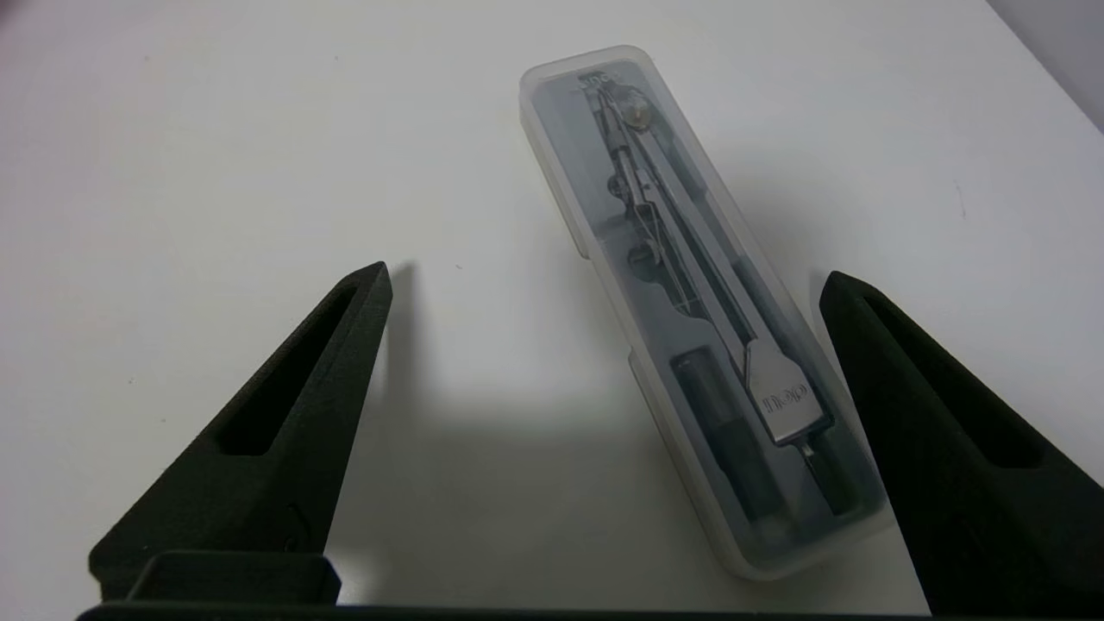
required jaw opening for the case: 4.0 centimetres.
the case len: 14.2 centimetres.
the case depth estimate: 12.5 centimetres.
